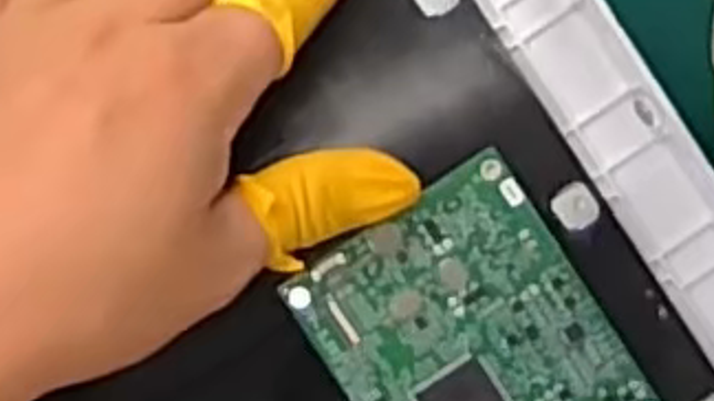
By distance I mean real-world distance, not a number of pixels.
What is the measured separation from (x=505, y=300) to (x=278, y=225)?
7.2 centimetres

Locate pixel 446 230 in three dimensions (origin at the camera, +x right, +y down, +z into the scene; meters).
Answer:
(0.024, 0.008, 0.345)

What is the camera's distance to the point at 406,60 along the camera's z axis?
1.162 feet

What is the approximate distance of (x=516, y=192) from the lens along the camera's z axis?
0.35 meters

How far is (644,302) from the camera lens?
0.35 m

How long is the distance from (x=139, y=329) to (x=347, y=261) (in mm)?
76

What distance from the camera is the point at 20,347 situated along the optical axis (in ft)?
0.88

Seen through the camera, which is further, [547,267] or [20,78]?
[547,267]

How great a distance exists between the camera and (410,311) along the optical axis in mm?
344

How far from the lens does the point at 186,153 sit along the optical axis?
0.29 metres

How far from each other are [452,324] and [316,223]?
5.4 centimetres

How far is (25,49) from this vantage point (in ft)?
0.98

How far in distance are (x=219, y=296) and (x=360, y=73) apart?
0.09 metres

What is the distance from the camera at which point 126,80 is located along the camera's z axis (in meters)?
0.29

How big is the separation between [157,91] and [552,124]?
118 mm

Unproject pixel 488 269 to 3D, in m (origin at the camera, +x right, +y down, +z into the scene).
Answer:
(0.036, 0.019, 0.345)

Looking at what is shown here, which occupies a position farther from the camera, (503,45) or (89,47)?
(503,45)

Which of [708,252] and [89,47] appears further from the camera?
[708,252]

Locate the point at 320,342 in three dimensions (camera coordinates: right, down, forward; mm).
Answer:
(-10, 39, 344)

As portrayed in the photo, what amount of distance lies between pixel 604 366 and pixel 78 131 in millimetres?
156

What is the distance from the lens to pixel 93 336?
0.28m
